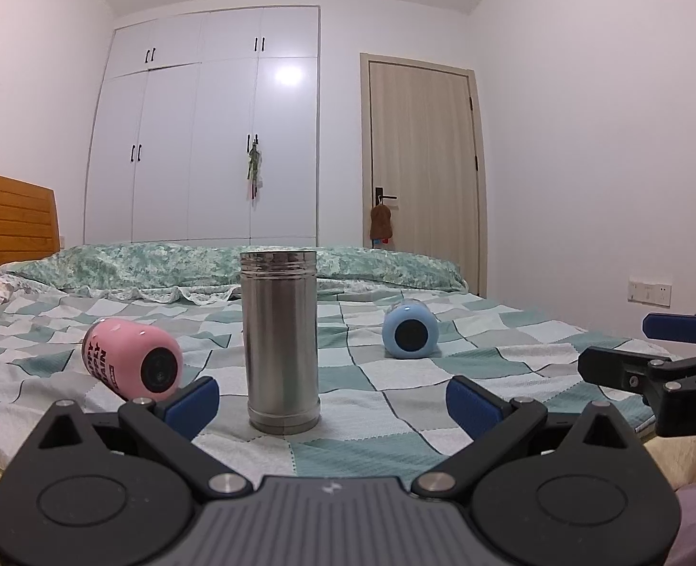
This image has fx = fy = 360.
[request] how far away is the spot at [418, 175] from the camera in this shot
No need to be exact. Spell it out.
[reply] two hundred thirty-seven centimetres
[request] how far away is the spot at [109, 199] from the camera in this shot
No need to be exact. Spell it out.
[reply] two hundred eight centimetres
[request] how far away is the spot at [244, 220] from the camera in this shot
No need to be exact. Spell it out.
[reply] two hundred twenty-three centimetres
[request] how far away is the spot at [194, 486] from the camera in this shot
No need to be exact. Spell it out.
[reply] six centimetres
